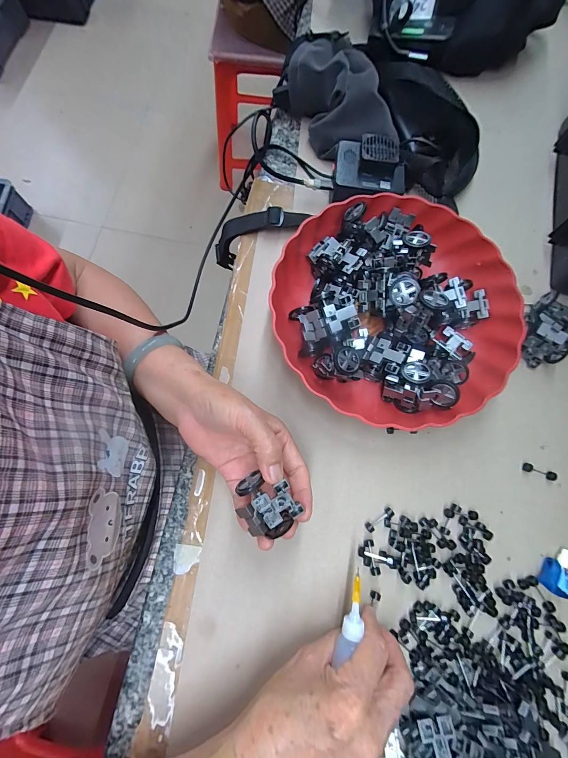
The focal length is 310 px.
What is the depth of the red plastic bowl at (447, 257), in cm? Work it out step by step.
Endpoints: (268, 309), (523, 309)
Real span ≈ 26.6 cm
Span in the image = 523 − 268 = 255 px
Depth = focal length × real span / span in the image = 310 × 26.6 / 255 = 32.3 cm
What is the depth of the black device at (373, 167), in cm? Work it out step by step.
Endpoints: (333, 171), (404, 172)
Real span ≈ 8.0 cm
Span in the image = √((404 − 333)² + (172 − 171)²) = 71 px
Depth = focal length × real span / span in the image = 310 × 8.0 / 71 = 34.9 cm
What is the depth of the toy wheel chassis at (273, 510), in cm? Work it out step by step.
Endpoints: (247, 475), (286, 533)
Real span ≈ 5.6 cm
Span in the image = √((286 − 247)² + (533 − 475)²) = 70 px
Depth = focal length × real span / span in the image = 310 × 5.6 / 70 = 24.8 cm
